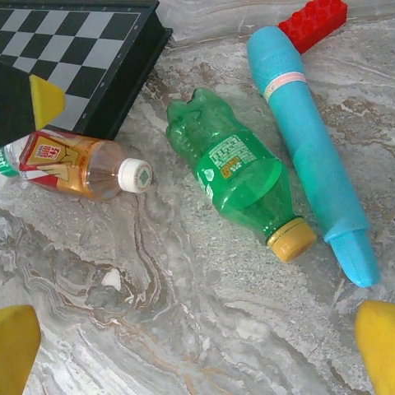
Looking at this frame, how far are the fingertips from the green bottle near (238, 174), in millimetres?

143 mm

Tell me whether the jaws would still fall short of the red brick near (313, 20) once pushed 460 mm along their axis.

No

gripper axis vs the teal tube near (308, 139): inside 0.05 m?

No

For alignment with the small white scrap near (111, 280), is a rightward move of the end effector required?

No

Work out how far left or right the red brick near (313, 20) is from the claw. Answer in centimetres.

Right 11.4 cm

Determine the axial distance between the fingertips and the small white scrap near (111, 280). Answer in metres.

0.166 m

